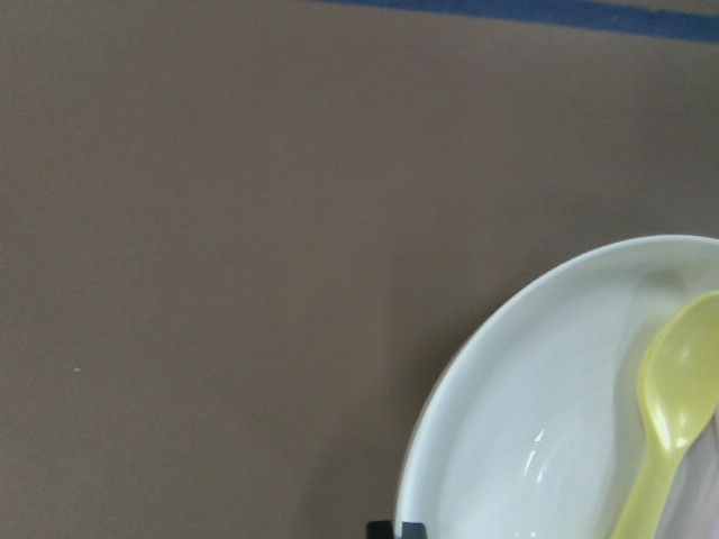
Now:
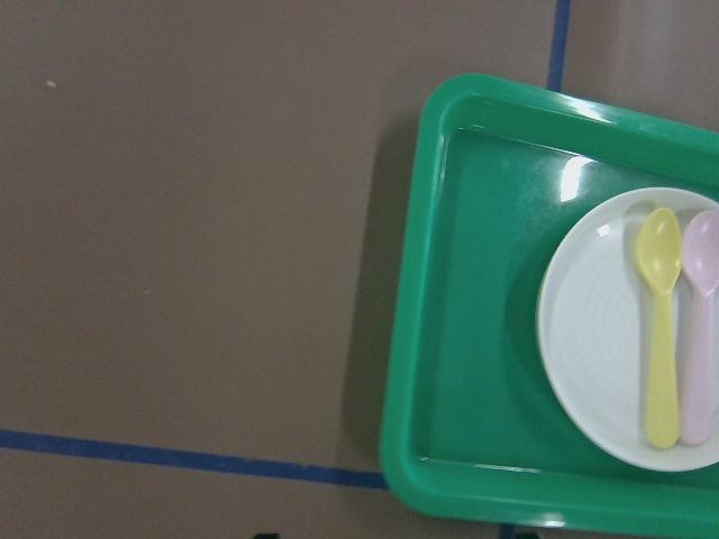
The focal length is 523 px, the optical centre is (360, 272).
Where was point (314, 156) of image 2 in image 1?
out of view
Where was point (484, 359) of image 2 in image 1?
out of view
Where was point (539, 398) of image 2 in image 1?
out of view
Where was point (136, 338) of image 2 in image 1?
out of view
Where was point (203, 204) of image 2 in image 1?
out of view
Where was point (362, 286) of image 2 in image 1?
out of view
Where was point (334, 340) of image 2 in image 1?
out of view
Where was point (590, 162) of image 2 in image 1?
out of view
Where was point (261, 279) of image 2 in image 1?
out of view
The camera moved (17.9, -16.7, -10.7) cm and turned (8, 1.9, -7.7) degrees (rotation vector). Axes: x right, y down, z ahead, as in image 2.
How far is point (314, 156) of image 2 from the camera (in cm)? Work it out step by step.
In image 1: out of view, so can't triangulate
Depth ≈ 32.9 cm
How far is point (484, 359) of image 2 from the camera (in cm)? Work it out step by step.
In image 1: out of view, so can't triangulate
Depth ≈ 33.5 cm
